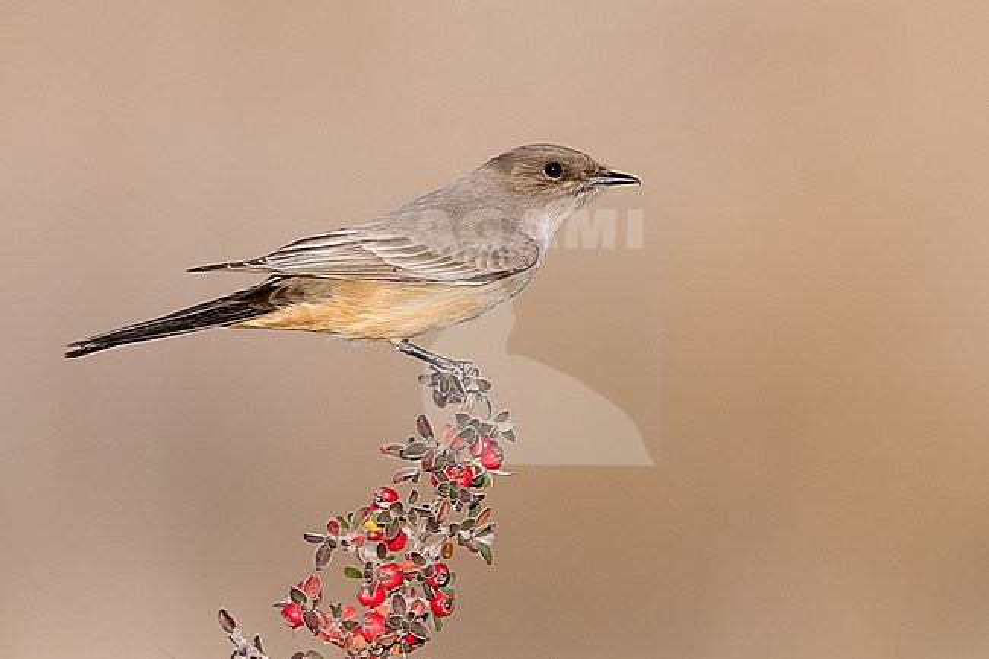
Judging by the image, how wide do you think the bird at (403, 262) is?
The breadth of the bird at (403, 262) is about 5 cm.
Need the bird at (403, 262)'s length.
The true length of the bird at (403, 262), not its pixel size, is 17 cm.
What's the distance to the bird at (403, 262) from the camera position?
Relative to the camera, the bird at (403, 262) sits at a depth of 59 cm.
